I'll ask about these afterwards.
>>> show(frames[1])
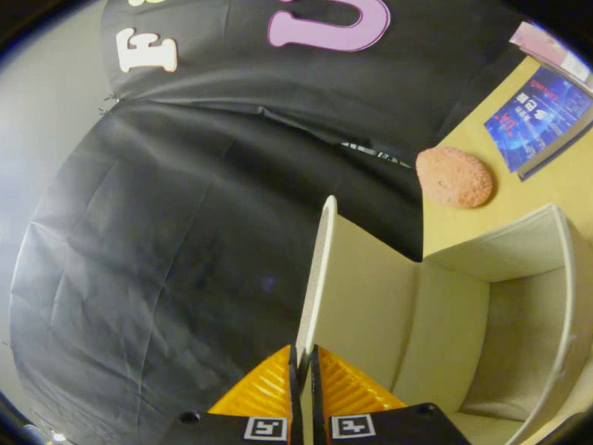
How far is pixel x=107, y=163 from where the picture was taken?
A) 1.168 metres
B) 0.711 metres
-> B)
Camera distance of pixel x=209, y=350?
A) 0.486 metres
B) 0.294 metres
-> A)
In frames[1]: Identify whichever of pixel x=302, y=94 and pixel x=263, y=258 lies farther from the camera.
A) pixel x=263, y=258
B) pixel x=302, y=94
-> B)
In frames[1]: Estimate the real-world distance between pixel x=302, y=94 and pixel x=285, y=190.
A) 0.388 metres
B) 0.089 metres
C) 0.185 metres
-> A)
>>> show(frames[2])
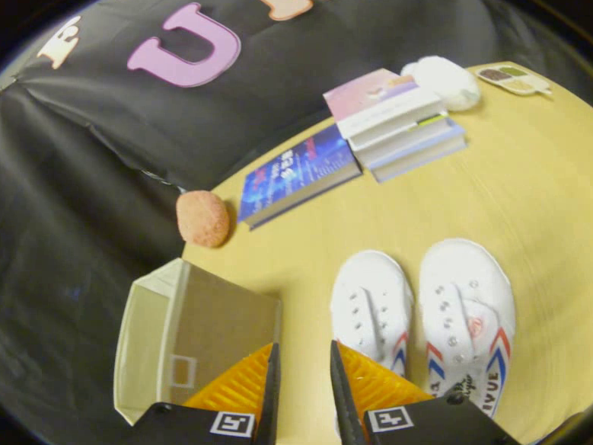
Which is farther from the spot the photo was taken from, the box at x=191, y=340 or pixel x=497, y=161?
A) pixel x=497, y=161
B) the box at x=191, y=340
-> A)
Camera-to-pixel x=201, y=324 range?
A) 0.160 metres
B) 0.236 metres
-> B)
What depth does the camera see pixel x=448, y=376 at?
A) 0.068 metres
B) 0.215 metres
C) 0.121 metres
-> C)
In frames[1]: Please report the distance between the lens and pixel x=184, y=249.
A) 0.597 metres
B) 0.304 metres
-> A)
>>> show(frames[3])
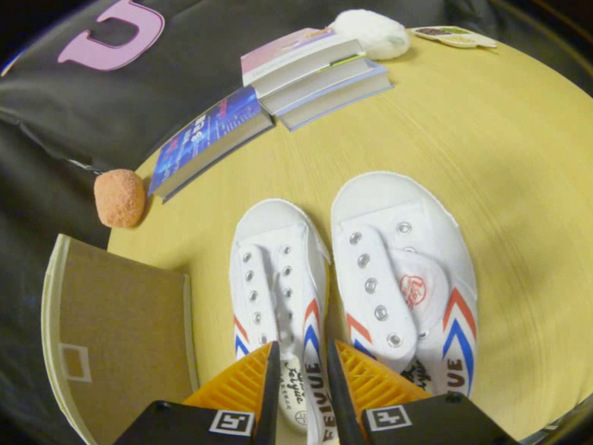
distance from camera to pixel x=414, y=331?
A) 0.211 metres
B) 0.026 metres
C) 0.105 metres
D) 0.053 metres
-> C)
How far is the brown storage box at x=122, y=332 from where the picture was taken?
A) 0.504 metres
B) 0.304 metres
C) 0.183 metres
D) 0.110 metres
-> C)
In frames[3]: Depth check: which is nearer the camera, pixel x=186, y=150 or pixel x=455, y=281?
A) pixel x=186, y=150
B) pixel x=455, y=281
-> B)
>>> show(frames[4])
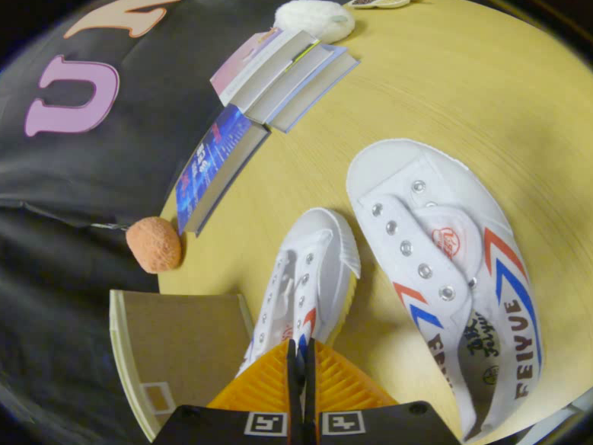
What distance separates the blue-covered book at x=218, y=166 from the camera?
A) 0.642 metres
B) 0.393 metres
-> B)
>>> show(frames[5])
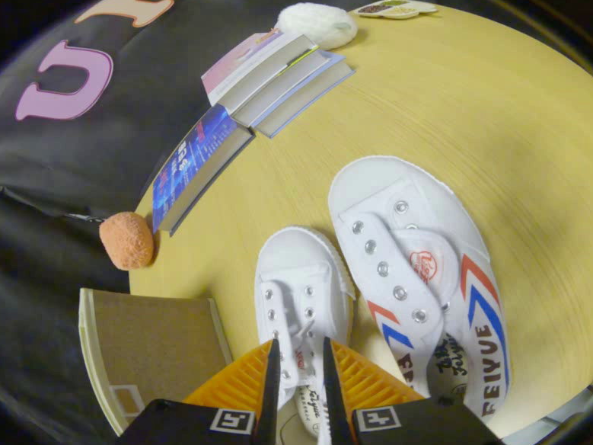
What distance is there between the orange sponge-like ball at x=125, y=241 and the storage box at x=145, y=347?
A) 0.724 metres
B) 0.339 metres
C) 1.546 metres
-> B)
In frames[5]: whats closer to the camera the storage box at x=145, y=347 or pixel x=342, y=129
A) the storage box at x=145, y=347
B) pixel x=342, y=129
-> A)
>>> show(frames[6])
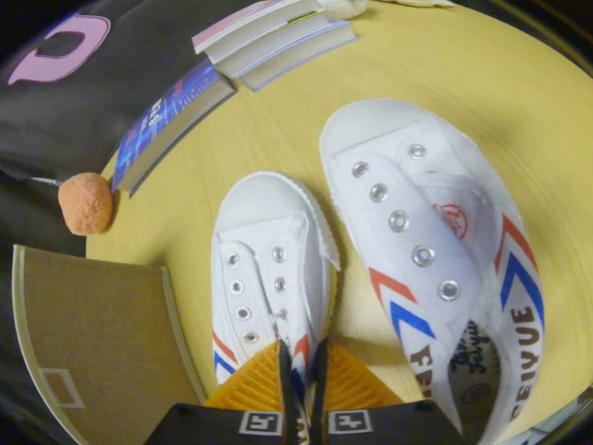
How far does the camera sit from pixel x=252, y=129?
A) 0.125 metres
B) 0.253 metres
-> B)
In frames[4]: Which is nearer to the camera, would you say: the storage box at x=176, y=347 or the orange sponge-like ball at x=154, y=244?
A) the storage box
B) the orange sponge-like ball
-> A)
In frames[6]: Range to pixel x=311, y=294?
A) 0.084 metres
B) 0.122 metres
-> B)
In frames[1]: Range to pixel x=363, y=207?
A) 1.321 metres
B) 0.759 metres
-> B)
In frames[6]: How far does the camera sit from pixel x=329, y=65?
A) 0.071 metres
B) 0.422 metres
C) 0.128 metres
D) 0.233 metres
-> D)
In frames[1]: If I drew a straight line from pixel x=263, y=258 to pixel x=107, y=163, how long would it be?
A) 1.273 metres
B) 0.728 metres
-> B)
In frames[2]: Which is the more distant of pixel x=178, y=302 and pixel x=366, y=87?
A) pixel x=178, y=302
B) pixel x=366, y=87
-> B)
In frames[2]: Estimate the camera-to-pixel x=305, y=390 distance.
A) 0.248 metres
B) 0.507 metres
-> A)
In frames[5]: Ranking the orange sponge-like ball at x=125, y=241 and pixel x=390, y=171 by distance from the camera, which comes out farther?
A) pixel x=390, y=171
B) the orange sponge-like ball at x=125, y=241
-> B)
